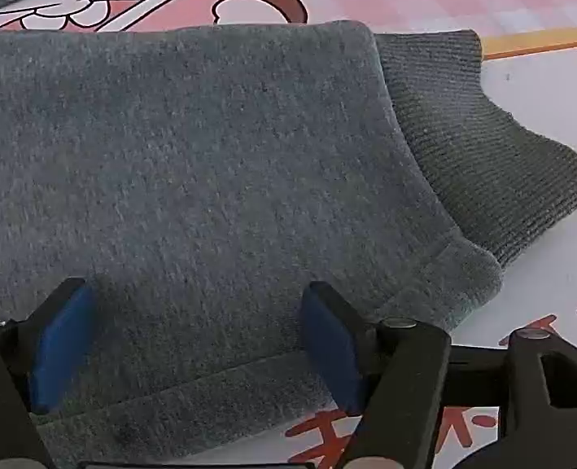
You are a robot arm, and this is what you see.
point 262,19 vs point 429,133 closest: point 429,133
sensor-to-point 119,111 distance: 17 cm
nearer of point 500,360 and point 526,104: point 500,360
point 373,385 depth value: 9 cm
